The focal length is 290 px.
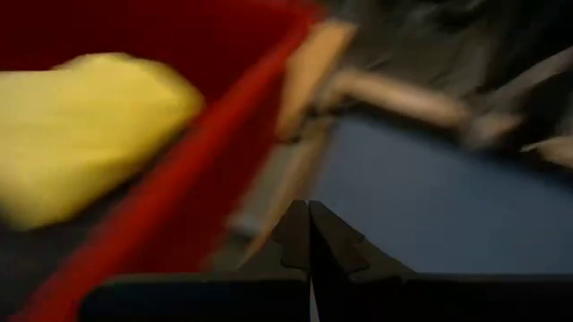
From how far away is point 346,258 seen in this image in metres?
0.07

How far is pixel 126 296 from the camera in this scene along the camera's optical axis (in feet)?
0.12

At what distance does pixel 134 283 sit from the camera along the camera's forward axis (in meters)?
0.03

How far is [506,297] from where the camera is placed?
0.04 meters

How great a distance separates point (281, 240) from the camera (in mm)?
72

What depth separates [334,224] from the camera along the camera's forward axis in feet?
0.27

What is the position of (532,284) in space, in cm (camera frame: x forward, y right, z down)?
(3.5, 3.0, 1.5)

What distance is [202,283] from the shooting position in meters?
0.04

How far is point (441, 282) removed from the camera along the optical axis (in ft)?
0.12

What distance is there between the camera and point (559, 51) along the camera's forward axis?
220mm
